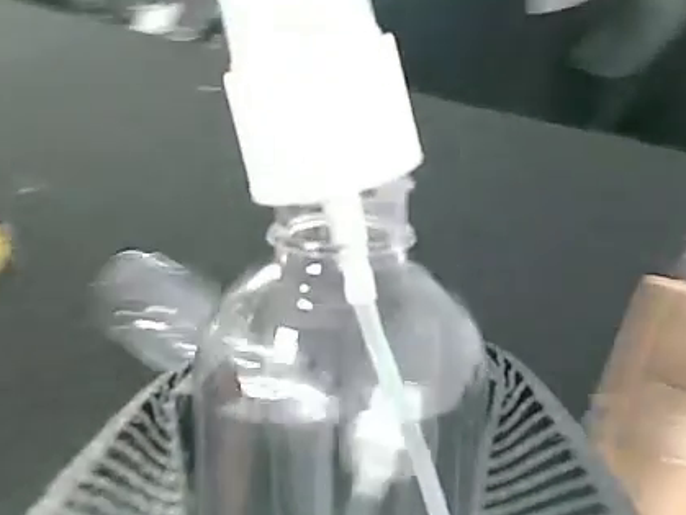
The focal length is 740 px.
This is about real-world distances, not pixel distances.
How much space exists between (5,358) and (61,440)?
55 mm

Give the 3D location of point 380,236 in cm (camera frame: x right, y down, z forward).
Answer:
(0.5, -0.3, 9.8)

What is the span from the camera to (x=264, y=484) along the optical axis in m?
0.10

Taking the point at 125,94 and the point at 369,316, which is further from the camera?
the point at 125,94

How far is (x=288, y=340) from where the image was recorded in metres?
0.10

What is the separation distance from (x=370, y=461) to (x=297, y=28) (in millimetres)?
56

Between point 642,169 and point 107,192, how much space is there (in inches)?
11.61

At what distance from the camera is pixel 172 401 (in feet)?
0.36

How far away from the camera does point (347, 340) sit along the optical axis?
0.10 metres

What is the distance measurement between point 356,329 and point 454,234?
0.28 m

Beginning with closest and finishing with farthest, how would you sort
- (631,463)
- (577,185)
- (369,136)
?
1. (369,136)
2. (631,463)
3. (577,185)

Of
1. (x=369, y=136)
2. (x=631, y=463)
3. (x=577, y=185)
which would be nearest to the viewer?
(x=369, y=136)

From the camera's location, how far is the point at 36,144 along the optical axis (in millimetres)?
453

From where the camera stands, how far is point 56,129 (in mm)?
464

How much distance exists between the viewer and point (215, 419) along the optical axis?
10.2 cm

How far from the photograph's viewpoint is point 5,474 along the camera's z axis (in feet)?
0.93

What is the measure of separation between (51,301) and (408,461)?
0.29m

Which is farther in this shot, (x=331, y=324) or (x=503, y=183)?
(x=503, y=183)

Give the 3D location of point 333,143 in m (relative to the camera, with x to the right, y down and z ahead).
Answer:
(-0.001, -0.014, 0.087)

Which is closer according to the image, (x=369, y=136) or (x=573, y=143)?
(x=369, y=136)

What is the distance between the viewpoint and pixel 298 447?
0.322 feet

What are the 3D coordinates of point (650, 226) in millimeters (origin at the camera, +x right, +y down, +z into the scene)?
(154, -16, 368)

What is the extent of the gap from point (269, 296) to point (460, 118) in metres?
0.37
